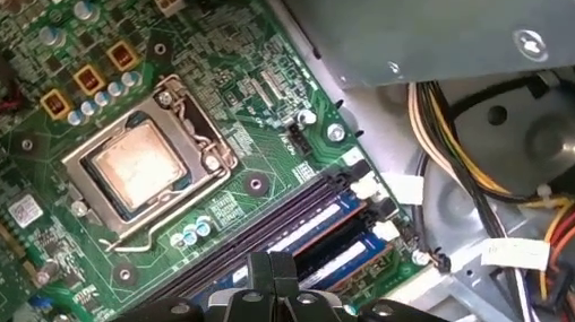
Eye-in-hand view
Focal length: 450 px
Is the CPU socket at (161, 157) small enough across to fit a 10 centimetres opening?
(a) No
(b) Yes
b
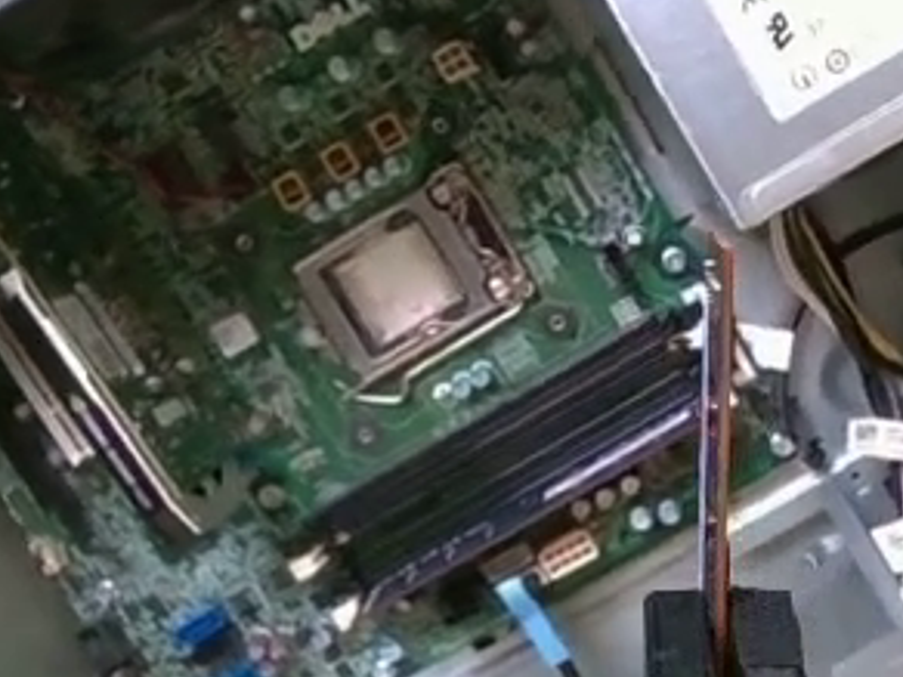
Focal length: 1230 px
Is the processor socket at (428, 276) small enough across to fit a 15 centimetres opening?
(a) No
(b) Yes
b
